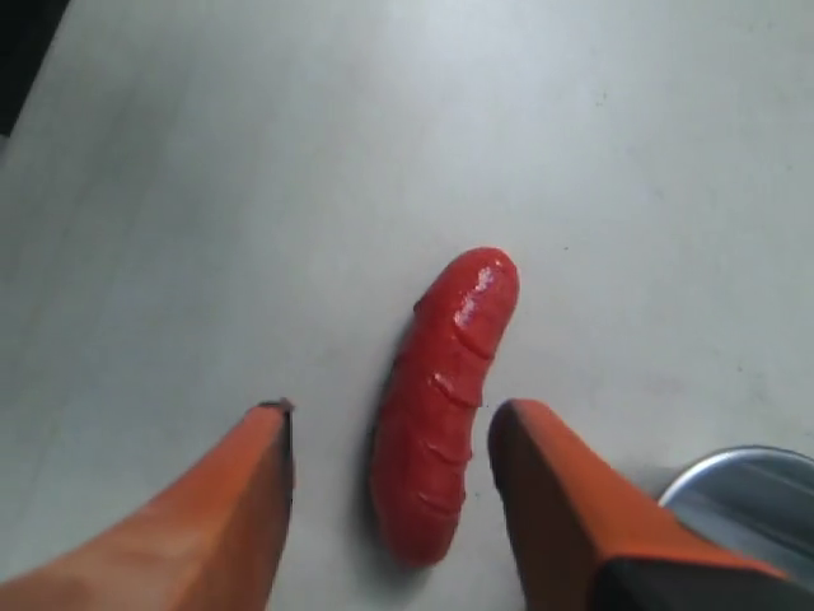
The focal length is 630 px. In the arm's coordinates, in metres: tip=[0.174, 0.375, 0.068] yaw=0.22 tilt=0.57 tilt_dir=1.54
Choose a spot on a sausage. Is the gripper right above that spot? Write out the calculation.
Sausage: at (422, 451)
Spot straight below the gripper: (359, 429)
Error right in the picture: about 0.014 m
Error up in the picture: about -0.004 m
Picture right, in the arm's axes = (cos(yaw), sin(yaw)) = (cos(0.22), sin(0.22)) = (0.976, 0.218)
Picture up, in the arm's axes = (-sin(yaw), cos(yaw)) = (-0.218, 0.976)
Move = error right * picture right + error up * picture up = 0.014 * (0.976, 0.218) + (-0.004) * (-0.218, 0.976) = (0.015, -0.001) m
Goal = tip + move = (0.174, 0.375) + (0.015, -0.001) = (0.189, 0.374) m
Length of the move = sqrt(0.015^2 + (-0.001)^2) = 0.015 m
Lined up (within 0.02 m)? 0.015 < 0.02, so yes
